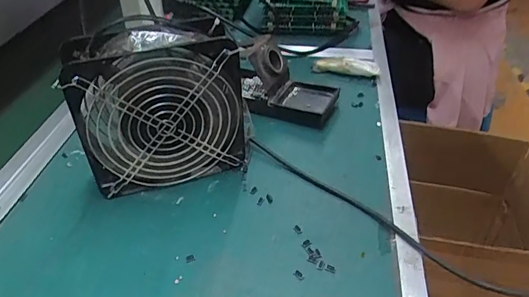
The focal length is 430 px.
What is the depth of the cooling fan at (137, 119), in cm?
41.3
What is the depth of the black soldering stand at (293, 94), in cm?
52.6
